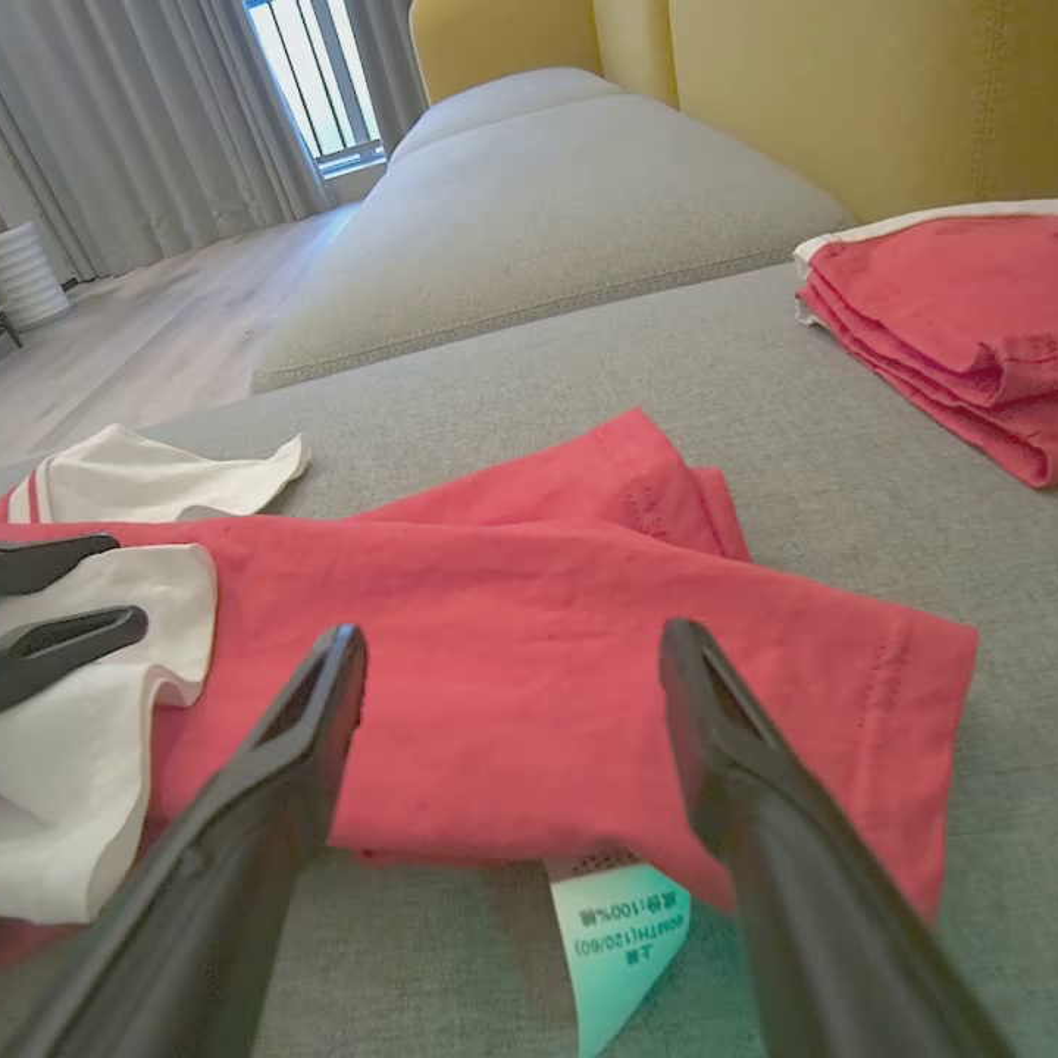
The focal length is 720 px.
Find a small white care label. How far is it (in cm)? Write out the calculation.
Position in the image: (622, 905)
Endpoints: (565, 959), (684, 939)
Apparent span = sqrt((684 - 565)**2 + (959 - 939)**2) = 121 px
Actual span ~ 2.3 cm
Depth = focal length * actual span / apparent span = 720 * 2.3 / 121 = 13.7 cm
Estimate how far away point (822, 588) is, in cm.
16.1
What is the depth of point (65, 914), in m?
0.144
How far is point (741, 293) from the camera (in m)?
0.383
